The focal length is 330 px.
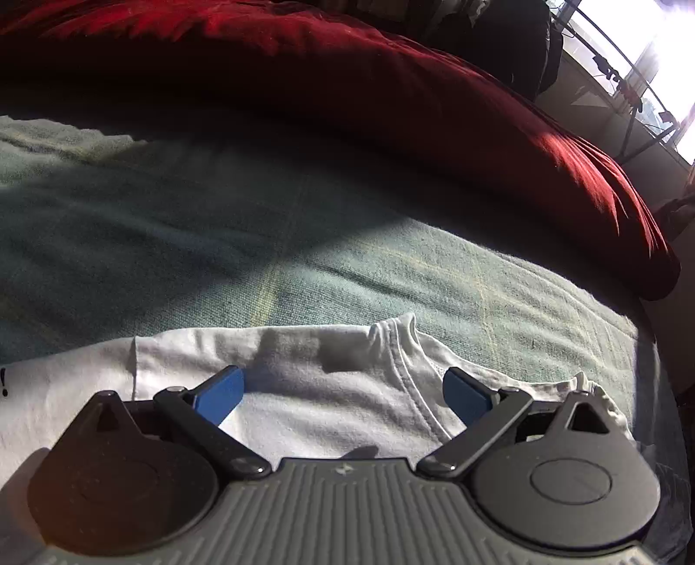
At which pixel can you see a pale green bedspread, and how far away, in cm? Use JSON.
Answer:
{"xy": [260, 226], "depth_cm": 20.8}

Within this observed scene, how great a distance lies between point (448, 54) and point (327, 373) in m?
0.72

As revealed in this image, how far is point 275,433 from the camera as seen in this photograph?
13.0cm

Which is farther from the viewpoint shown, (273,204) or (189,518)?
(273,204)

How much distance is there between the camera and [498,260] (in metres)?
0.29

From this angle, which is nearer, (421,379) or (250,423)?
(250,423)

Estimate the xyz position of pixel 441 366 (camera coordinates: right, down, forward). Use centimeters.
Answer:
(5.8, 4.4, 18.3)

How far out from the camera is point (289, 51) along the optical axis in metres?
0.26

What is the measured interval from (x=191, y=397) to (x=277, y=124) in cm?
29.0

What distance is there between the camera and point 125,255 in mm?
157

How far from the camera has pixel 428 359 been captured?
179mm

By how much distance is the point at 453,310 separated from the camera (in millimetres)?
223

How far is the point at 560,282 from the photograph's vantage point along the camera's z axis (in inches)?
12.49

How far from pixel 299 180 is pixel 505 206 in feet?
0.88

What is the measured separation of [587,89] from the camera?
4.792 feet

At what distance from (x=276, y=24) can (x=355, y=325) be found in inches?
14.02

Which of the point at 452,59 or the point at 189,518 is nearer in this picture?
the point at 189,518

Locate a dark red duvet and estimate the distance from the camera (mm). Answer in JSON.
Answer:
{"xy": [391, 108], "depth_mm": 296}

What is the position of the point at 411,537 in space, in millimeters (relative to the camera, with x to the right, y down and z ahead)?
(11, 41, 42)
